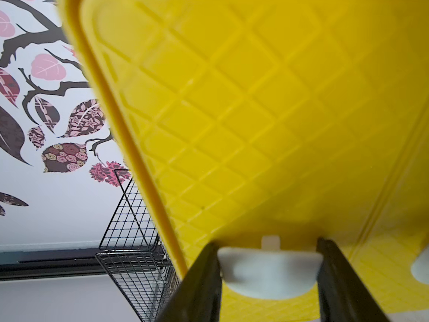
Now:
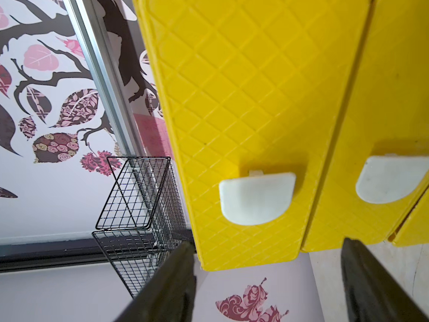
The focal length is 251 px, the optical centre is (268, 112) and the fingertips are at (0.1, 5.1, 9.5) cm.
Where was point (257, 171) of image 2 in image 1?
[273, 238]
